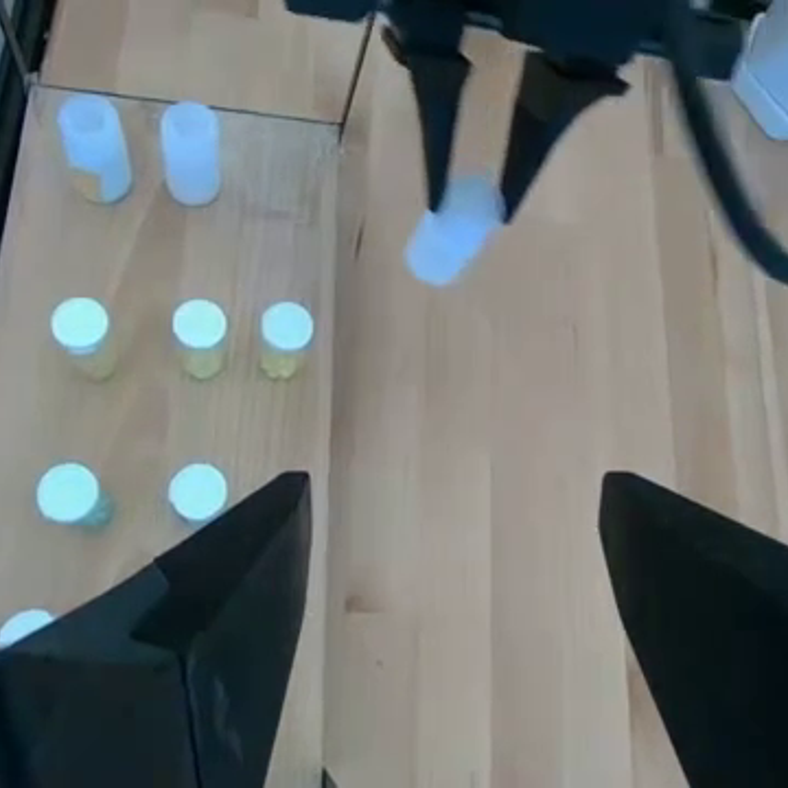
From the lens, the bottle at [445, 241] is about 0.339 meters away.
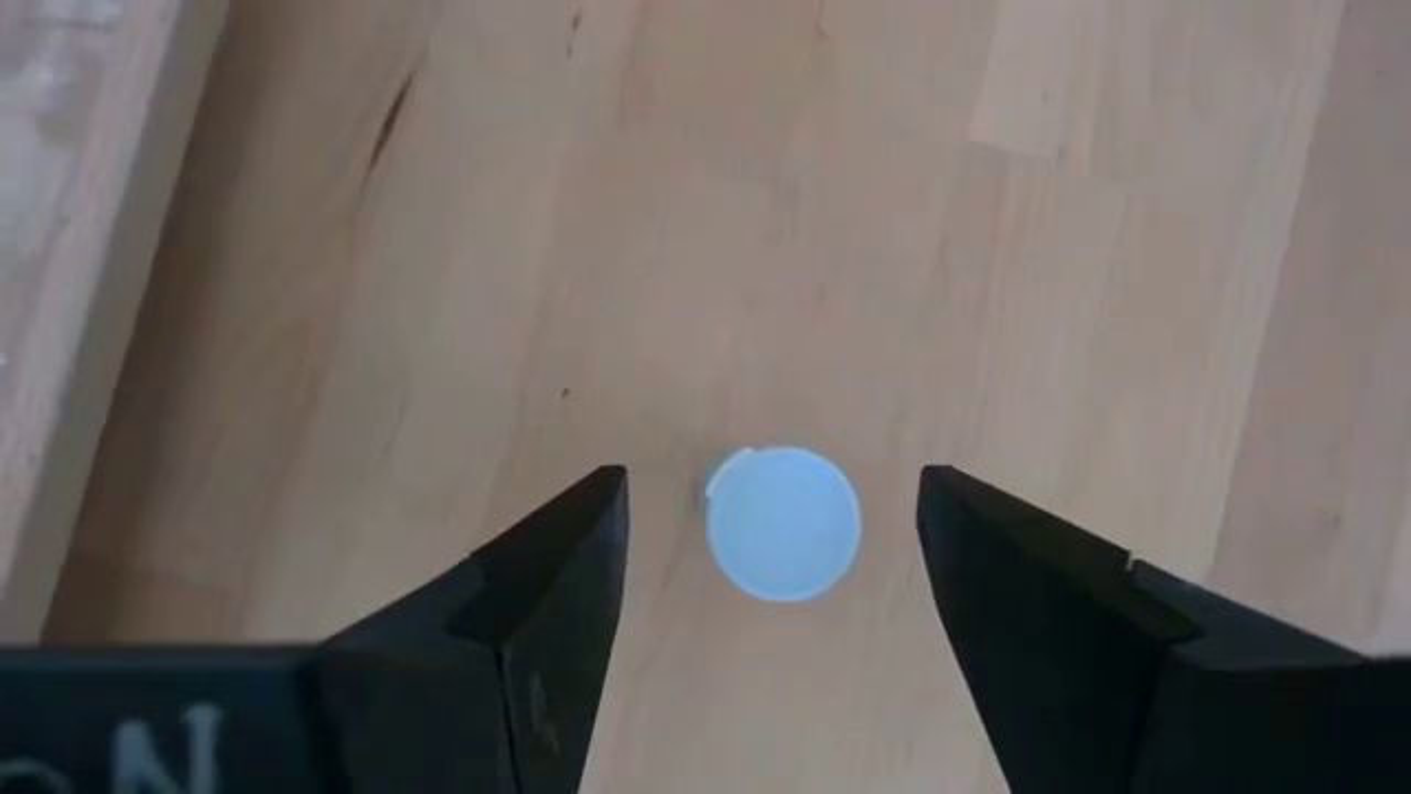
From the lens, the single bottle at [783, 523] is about 0.118 meters away.
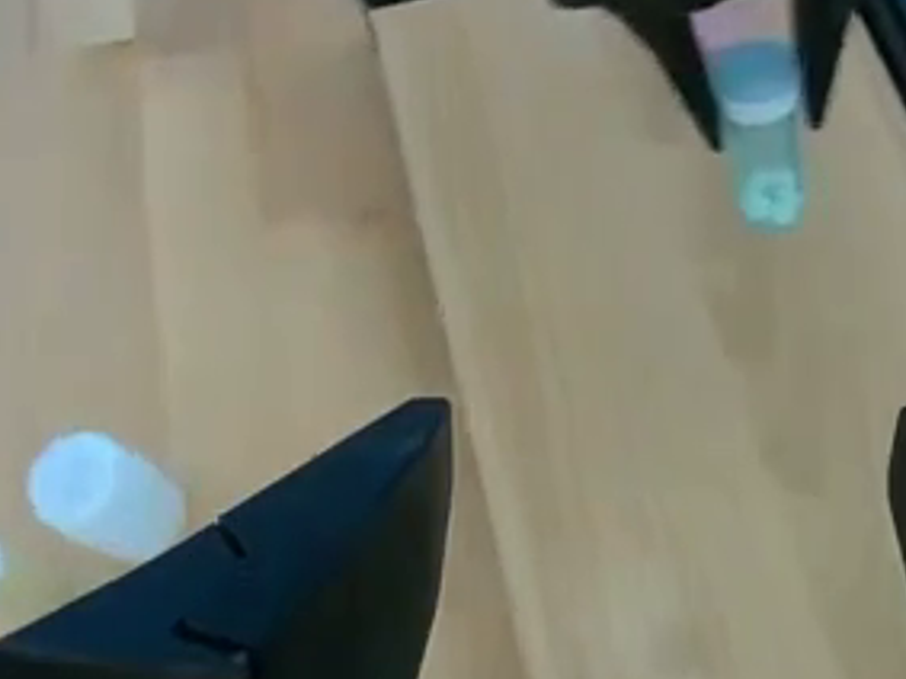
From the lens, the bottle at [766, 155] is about 0.308 meters away.
